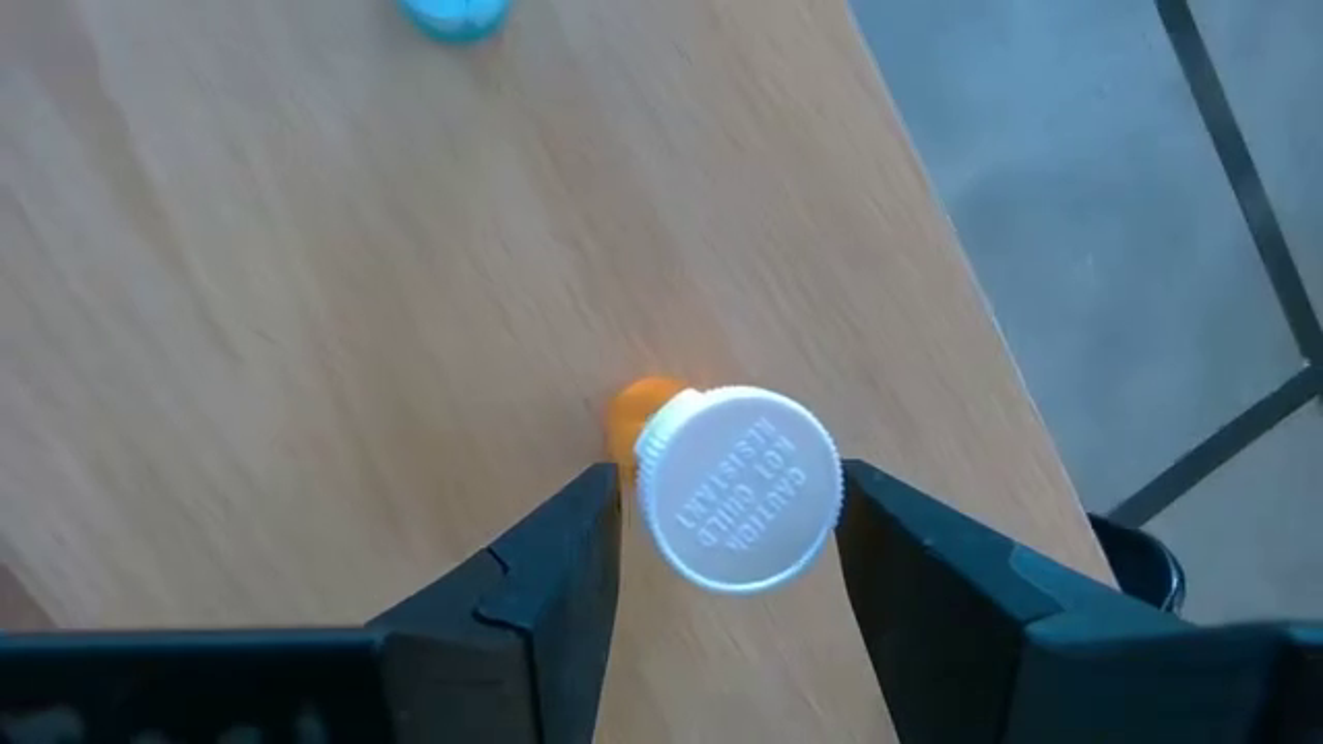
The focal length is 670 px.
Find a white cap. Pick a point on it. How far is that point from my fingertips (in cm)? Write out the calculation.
Where the fingertips would meet: at (738, 488), depth ≈ 10.9 cm
White cap: at (741, 488), depth ≈ 8.7 cm
Forward = object depth - fingertip depth = 8.7 - 10.9 = -2.2 cm
Right of the fingertips ≈ -0.2 cm
Down from the fingertips ≈ -0.4 cm
Total distance = √(forward² + right² + down²) = √((-2.2)² + (-0.2)² + (-0.4)²) = 2.2 cm
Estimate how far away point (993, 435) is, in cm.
16.2
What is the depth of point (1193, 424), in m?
1.311
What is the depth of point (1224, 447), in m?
1.323
